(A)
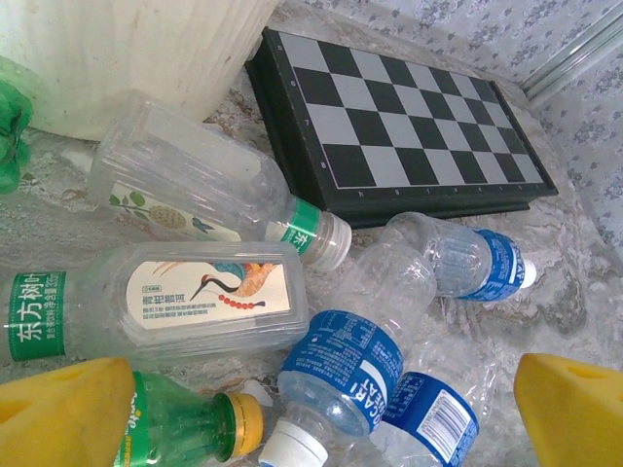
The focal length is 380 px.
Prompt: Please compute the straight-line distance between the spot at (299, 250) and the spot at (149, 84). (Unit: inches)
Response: 5.3

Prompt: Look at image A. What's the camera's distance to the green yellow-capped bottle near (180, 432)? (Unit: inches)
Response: 6.5

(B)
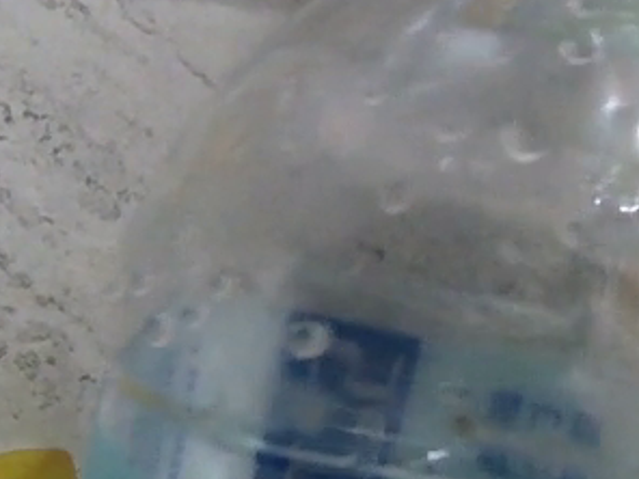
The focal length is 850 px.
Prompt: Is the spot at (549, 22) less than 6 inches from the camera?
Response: Yes

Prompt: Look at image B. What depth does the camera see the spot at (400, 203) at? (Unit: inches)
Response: 3.4

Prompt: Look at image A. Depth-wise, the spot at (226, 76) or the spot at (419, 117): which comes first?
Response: spot at (226, 76)

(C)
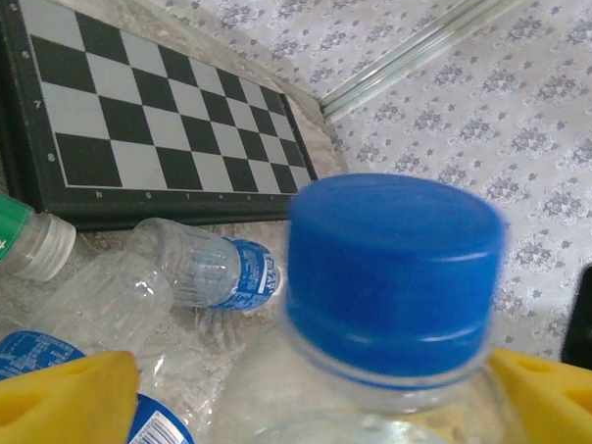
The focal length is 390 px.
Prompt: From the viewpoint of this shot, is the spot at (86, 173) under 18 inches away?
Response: Yes

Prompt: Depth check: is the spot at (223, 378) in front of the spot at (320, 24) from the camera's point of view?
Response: Yes

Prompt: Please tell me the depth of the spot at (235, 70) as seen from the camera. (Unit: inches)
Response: 22.0

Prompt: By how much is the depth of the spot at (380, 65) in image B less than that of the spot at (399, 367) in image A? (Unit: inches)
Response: 5.2

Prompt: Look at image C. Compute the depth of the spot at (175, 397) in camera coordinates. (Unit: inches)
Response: 11.5

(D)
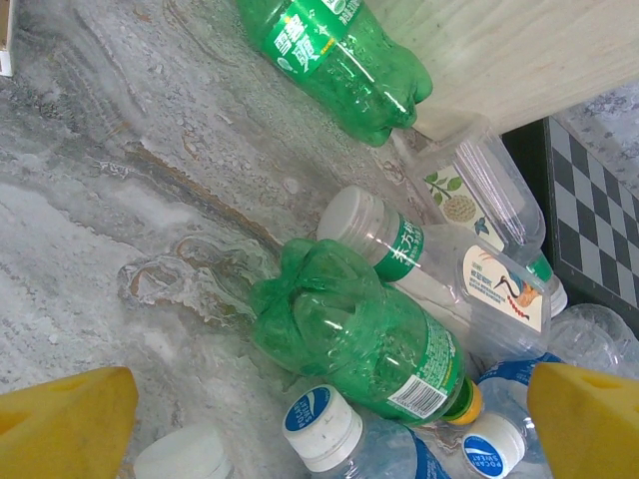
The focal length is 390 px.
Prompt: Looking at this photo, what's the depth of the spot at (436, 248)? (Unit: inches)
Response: 8.6

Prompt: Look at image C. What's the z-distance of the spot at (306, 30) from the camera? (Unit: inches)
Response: 24.5

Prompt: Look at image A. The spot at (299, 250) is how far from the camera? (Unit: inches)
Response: 10.0

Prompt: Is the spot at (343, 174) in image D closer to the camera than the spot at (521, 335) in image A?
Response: Yes

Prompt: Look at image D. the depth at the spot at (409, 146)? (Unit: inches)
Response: 12.4

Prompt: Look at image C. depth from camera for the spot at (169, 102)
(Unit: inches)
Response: 14.1

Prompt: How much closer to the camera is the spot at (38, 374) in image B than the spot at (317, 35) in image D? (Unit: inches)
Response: 4.2

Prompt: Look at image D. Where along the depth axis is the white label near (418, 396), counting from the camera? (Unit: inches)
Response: 7.2

